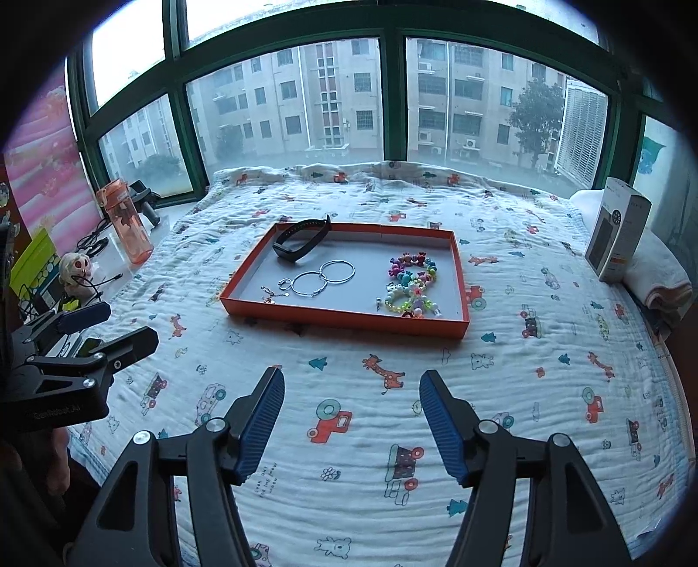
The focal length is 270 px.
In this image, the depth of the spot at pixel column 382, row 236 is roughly 16 in.
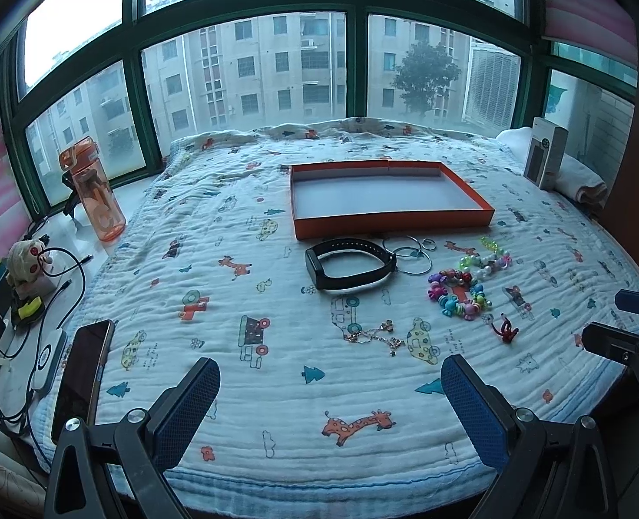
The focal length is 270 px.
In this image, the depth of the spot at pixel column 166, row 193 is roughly 19 in.
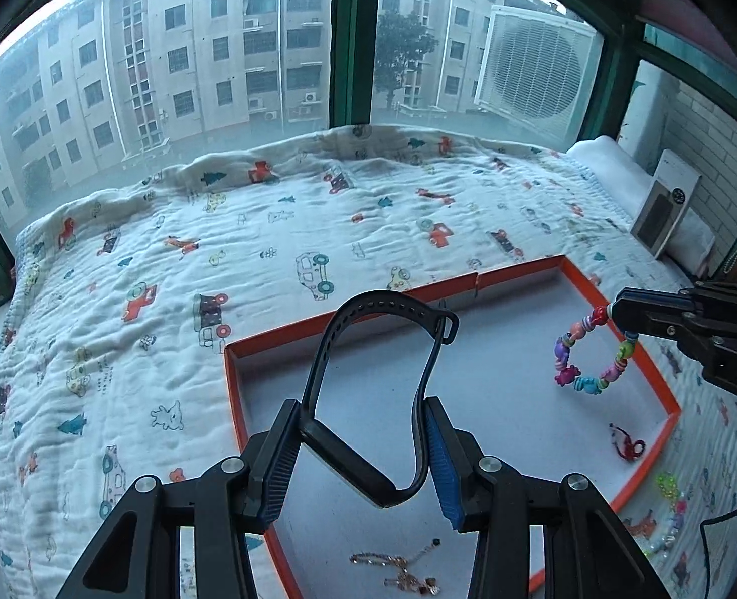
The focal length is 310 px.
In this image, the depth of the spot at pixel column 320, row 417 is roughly 7 in.
